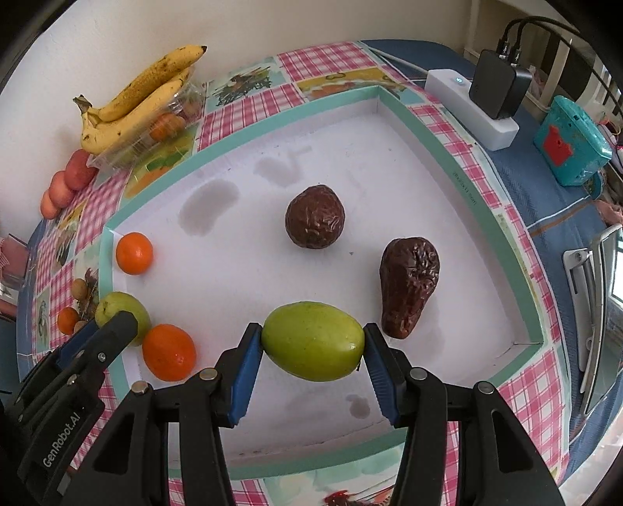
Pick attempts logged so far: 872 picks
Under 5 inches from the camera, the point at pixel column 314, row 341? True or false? True.
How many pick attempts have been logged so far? 872 picks
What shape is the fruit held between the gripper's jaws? Oval
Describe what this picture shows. A black gripper holds a smooth green fruit over a white tray with two wrinkled brown fruits, on a table with a pink checked cloth, more fruit and some chargers around it.
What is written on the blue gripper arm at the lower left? The arm is black, and it reads "genrobot."
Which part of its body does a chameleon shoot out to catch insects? Its tongue
